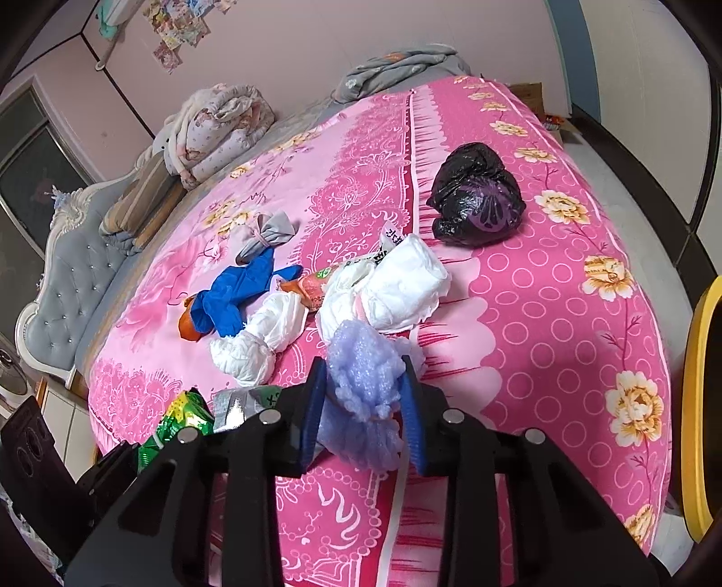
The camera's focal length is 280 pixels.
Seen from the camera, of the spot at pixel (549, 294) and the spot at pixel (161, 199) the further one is the spot at pixel (161, 199).
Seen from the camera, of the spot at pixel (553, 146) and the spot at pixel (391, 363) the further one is the spot at pixel (553, 146).
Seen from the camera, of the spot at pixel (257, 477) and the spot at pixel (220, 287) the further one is the spot at pixel (220, 287).
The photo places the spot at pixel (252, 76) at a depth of 128.2cm.
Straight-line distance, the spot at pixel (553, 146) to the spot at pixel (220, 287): 44.5cm.
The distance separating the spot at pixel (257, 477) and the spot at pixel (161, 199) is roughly 186.8cm.
